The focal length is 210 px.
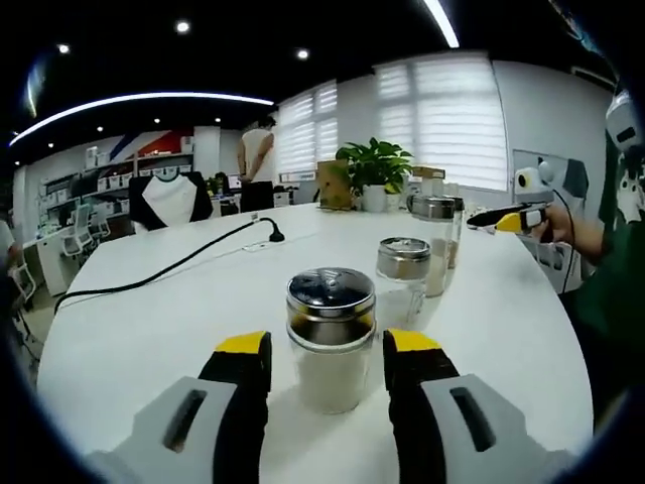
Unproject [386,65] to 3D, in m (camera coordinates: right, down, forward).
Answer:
(0.776, -2.387, 2.095)

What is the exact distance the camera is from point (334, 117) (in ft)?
9.622

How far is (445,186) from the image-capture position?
1069 mm

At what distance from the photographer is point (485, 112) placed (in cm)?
153.9

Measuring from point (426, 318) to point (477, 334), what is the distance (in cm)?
6.1

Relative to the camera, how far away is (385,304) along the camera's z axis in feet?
0.533

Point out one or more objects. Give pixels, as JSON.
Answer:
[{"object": "white table", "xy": [151, 323]}]

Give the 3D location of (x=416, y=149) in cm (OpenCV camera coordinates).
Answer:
(104.2, -107.6, 223.2)

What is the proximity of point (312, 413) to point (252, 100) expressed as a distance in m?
4.197

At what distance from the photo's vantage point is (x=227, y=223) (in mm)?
760

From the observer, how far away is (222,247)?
17.74 inches

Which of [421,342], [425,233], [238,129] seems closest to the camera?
[421,342]

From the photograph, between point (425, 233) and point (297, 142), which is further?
point (297, 142)

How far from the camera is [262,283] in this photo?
0.940 feet

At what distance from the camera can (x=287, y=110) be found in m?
3.612

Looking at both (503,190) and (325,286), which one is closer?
(325,286)

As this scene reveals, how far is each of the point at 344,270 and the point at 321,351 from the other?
0.044 meters

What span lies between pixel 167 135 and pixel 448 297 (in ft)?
17.658
